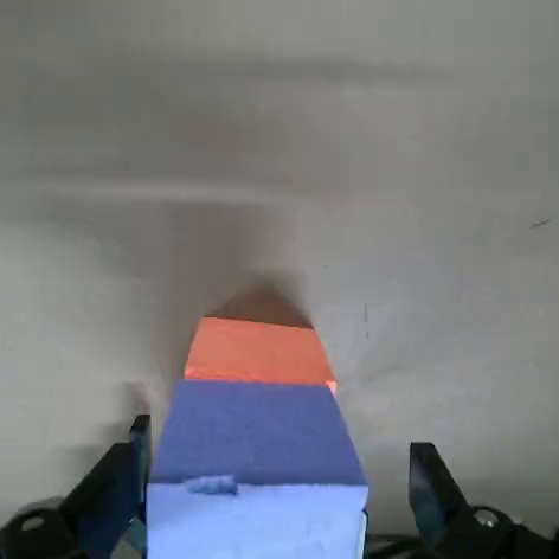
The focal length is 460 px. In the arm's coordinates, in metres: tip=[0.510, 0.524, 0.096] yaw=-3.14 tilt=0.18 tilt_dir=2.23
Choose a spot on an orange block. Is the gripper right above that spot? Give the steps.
Orange block: at (232, 349)
Going straight down, the gripper lands at: (278, 446)
Offset right in the image ≈ -0.017 m
Offset up in the image ≈ 0.017 m
Image right, in the arm's axes = (cos(yaw), sin(yaw)) = (cos(-3.14), sin(-3.14)) = (-1.000, -0.002)
Image up, in the arm's axes = (-sin(yaw), cos(yaw)) = (0.002, -1.000)
Move = offset right * image right + offset up * image up = -0.017 * (-1.000, -0.002) + 0.017 * (0.002, -1.000) = (0.017, -0.017) m
New position = tip + move = (0.510, 0.524) + (0.017, -0.017) = (0.527, 0.507) m
Length of the move = sqrt(0.017^2 + (-0.017)^2) = 0.024 m
Lined up (within 0.02 m)? 0.024 >= 0.02, so no
